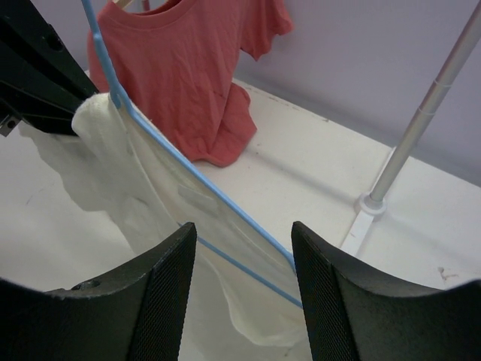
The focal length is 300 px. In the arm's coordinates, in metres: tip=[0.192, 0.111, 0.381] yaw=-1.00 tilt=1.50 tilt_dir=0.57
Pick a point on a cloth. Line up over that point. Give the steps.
Cloth: pixel (114, 169)
Spot straight below the gripper: (237, 338)
Gap right in the image ≈ -0.088 m
Gap up in the image ≈ 0.052 m
Image right, in the arm's axes = (cos(yaw), sin(yaw)) = (cos(-1.00), sin(-1.00)) = (0.540, -0.841)
Image up, in the arm's axes = (-sin(yaw), cos(yaw)) = (0.841, 0.540)
Move = gap right × image right + gap up × image up = -0.088 × (0.540, -0.841) + 0.052 × (0.841, 0.540) = (-0.004, 0.102) m
Target = tip + move = (0.192, 0.111) + (-0.004, 0.102) = (0.188, 0.213) m
Distance to move = √((-0.004)² + 0.102²) = 0.102 m
Lined up before the move (within 0.02 m)? 0.102 ≥ 0.02, so no
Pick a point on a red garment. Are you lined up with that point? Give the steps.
Red garment: pixel (174, 52)
Spot straight below the gripper: (237, 338)
Gap right in the image ≈ -0.118 m
Gap up in the image ≈ 0.403 m
Image right, in the arm's axes = (cos(yaw), sin(yaw)) = (cos(-1.00), sin(-1.00)) = (0.540, -0.841)
Image up, in the arm's axes = (-sin(yaw), cos(yaw)) = (0.841, 0.540)
Move = gap right × image right + gap up × image up = -0.118 × (0.540, -0.841) + 0.403 × (0.841, 0.540) = (0.275, 0.317) m
Target = tip + move = (0.192, 0.111) + (0.275, 0.317) = (0.467, 0.428) m
Distance to move = √(0.275² + 0.317²) = 0.420 m
Lined up (within 0.02 m)? 0.420 ≥ 0.02, so no
